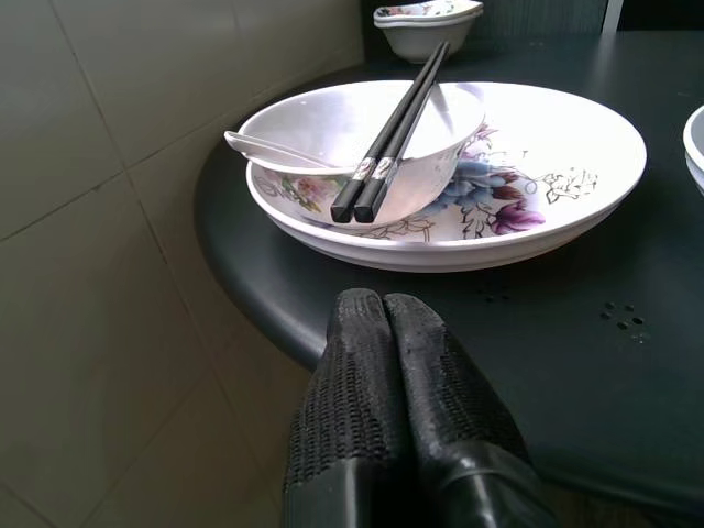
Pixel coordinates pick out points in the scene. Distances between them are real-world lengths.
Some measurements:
how far between pixel 625,363 and pixel 657,507
From pixel 625,363 to pixel 657,507 it is 4.9 centimetres.
Is pixel 129,96 nearer than 56 centimetres to the camera or not?
Yep.
Is pixel 613,290 at a shallower depth than pixel 179,319?
Yep.
